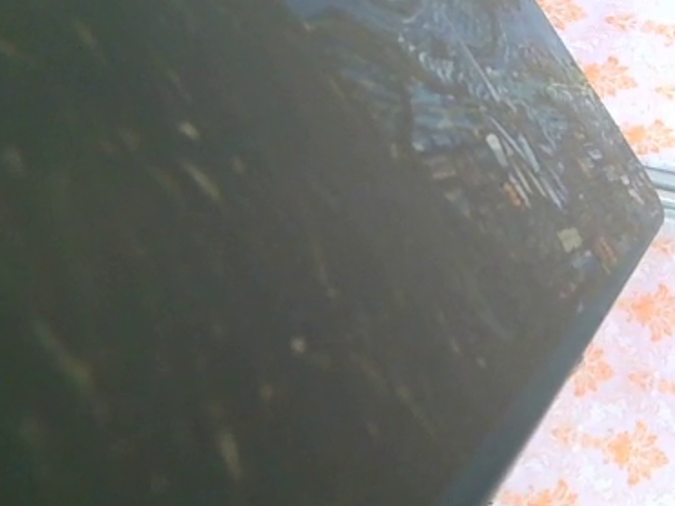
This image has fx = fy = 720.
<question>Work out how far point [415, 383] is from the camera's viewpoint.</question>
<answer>6.7 cm.</answer>
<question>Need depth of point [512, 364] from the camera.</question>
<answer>7.8 cm.</answer>
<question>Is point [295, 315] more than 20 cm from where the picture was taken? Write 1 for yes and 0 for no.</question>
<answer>0</answer>
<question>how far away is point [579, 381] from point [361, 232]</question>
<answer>67.3 cm.</answer>
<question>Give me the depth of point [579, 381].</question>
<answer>68.7 cm.</answer>
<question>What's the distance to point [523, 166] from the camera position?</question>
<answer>9.7 cm.</answer>
